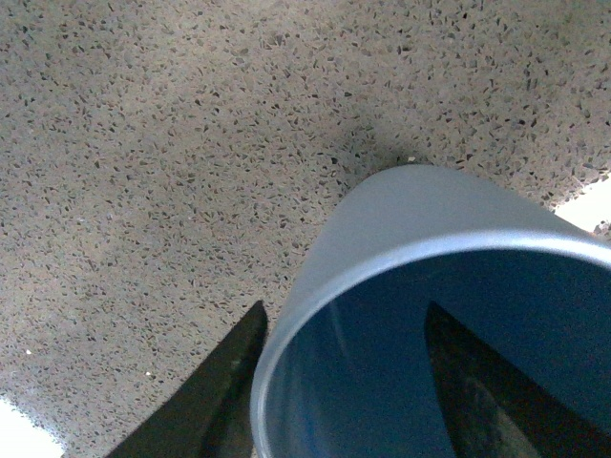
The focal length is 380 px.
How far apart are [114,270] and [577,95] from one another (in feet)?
0.684

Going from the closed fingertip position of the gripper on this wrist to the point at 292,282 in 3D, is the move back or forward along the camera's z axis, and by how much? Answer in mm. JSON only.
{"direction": "forward", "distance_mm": 73}

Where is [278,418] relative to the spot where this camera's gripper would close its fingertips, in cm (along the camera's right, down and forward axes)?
(-1.5, 1.9, -1.8)

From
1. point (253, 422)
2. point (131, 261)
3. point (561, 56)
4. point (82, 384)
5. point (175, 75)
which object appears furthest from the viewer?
point (82, 384)

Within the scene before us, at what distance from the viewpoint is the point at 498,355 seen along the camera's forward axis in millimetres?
76

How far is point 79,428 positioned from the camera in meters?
0.220

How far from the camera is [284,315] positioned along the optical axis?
69 millimetres

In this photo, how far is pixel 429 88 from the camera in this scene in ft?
0.461

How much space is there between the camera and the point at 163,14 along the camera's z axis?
0.149 metres

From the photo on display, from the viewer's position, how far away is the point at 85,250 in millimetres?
185

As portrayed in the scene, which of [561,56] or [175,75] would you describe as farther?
[175,75]

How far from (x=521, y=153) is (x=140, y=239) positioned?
16.6cm

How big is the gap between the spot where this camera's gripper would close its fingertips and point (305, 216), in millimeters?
69

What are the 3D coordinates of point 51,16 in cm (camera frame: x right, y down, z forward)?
(-10.4, -8.9, 15.5)

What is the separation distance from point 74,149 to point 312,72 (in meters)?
0.112

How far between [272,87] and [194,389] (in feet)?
0.394

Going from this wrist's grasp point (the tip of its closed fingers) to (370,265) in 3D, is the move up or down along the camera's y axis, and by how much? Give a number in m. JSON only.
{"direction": "up", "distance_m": 0.017}

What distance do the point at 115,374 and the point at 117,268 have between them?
63 mm

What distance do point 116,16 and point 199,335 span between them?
0.145 m

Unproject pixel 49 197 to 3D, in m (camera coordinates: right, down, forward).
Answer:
(-0.122, -0.017, 0.179)

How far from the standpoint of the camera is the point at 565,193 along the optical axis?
0.471 feet

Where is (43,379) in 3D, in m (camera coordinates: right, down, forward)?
(-0.148, 0.082, 0.213)

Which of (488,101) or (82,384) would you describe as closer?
(488,101)

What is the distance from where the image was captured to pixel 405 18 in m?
0.135

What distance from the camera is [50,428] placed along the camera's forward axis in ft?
0.732

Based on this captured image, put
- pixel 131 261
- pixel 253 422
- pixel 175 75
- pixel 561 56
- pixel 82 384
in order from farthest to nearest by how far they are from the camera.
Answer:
pixel 82 384 > pixel 131 261 > pixel 175 75 > pixel 561 56 > pixel 253 422
